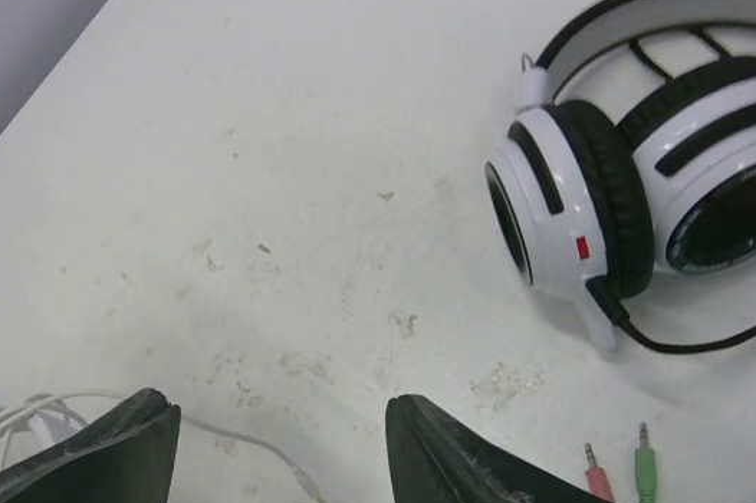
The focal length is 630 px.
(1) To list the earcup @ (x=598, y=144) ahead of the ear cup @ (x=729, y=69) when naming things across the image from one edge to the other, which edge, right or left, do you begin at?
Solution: left
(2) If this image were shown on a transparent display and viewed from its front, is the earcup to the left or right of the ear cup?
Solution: left
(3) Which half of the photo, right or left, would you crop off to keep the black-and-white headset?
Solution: left
